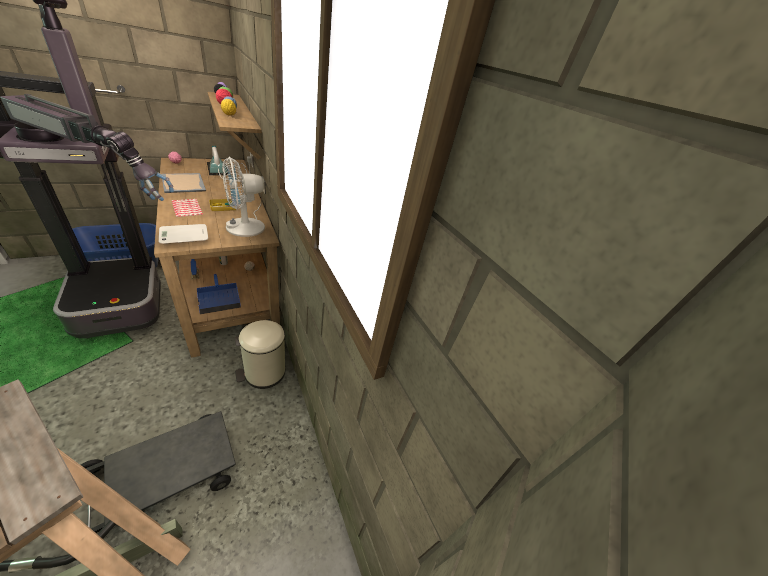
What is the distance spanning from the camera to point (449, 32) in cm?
38.2

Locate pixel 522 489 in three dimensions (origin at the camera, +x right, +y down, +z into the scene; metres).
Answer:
(0.179, 0.260, 0.402)

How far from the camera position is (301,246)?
1.369 m

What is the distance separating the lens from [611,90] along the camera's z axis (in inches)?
10.64

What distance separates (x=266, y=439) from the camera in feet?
5.630

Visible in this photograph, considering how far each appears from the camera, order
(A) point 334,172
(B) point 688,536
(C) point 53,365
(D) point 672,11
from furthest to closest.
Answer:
(C) point 53,365, (A) point 334,172, (D) point 672,11, (B) point 688,536

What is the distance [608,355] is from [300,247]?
4.134 feet

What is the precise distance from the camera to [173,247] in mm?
1569

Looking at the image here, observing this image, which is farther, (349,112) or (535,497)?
(349,112)

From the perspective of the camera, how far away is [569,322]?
336 millimetres

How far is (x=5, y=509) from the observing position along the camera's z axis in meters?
0.763

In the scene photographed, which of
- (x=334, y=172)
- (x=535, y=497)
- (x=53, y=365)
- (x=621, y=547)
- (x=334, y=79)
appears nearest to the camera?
(x=621, y=547)

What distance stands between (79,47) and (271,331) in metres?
2.112

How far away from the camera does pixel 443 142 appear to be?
0.439 m

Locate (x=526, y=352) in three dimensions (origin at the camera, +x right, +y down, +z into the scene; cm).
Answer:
(18.0, 8.2, 39.3)

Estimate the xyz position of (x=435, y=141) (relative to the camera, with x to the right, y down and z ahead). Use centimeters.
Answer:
(7.2, -20.5, 43.5)

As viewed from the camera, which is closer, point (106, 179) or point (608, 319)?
point (608, 319)

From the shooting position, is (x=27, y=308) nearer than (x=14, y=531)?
No

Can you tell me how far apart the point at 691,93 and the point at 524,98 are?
0.150 meters

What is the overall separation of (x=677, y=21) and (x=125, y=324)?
8.607 ft

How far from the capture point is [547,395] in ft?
1.232

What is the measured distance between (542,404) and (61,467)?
1.220 m

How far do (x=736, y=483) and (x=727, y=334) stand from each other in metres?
0.101
